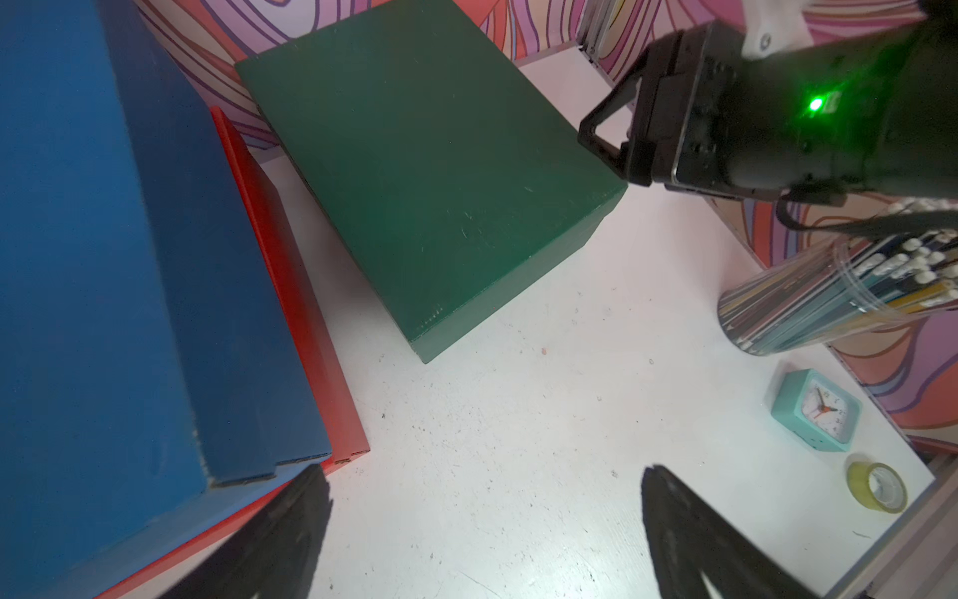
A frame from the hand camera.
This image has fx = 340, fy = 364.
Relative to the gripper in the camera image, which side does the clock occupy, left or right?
right
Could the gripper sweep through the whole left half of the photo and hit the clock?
no
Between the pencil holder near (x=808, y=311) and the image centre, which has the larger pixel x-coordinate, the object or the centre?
the object
